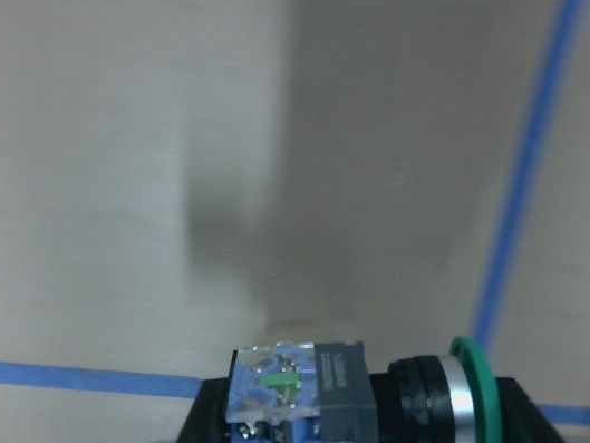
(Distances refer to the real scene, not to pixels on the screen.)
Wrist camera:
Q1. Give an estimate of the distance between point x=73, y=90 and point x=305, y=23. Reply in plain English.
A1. I'd say 0.090 meters.

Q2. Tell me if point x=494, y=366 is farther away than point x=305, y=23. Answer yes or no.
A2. yes

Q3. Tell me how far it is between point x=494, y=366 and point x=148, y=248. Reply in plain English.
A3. Straight line: 0.160 meters.

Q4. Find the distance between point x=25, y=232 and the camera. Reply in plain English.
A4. Roughly 0.206 meters.

